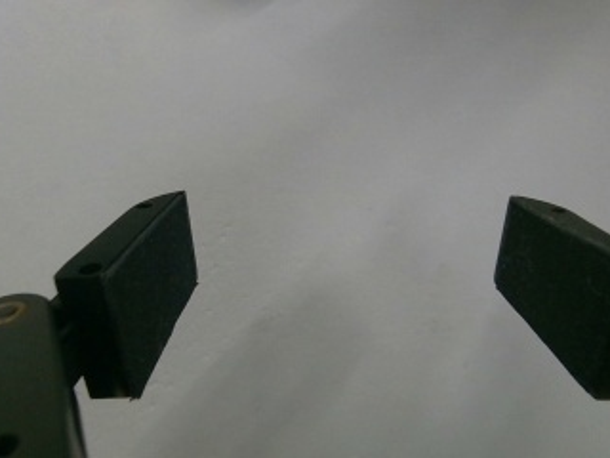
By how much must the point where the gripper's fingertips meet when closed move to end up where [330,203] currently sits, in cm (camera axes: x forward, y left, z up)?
(5.5, -0.2, 0.6)

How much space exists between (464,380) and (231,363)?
0.08 meters

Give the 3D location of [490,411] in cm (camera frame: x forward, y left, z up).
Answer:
(12.8, -5.9, -5.8)

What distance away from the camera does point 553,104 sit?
179mm

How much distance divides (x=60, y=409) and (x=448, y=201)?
0.14 meters

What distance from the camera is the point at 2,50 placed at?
0.21 m

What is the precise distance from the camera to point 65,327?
74 mm

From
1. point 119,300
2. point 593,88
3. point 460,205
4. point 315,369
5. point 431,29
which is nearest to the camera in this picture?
point 119,300

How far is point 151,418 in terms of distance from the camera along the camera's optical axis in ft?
0.44

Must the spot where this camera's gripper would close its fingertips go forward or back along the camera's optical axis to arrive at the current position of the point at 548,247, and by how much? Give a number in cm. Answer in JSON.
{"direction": "back", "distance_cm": 2.2}

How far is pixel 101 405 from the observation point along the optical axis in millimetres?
136

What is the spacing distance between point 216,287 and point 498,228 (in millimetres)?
108

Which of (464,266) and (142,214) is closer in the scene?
(142,214)

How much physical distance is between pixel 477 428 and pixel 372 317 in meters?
0.05

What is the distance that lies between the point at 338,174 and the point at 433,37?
0.09 meters

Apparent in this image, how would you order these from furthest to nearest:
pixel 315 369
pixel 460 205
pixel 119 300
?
1. pixel 460 205
2. pixel 315 369
3. pixel 119 300

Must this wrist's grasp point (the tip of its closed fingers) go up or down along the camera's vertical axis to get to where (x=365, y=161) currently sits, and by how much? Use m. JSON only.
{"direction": "up", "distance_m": 0.023}

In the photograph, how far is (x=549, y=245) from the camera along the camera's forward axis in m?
0.08

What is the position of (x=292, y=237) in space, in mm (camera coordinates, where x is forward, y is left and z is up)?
(157, 5, -3)

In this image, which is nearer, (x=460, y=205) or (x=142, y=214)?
(x=142, y=214)

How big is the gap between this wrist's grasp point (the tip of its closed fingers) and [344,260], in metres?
0.05

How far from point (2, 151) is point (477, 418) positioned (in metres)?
0.21

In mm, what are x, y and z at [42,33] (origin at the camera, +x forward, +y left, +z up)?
(216, 134, 100)

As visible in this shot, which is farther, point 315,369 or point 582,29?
point 582,29

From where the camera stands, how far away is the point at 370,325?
142 mm

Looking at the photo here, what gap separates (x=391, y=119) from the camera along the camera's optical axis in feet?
0.59

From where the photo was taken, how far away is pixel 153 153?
17.8 centimetres
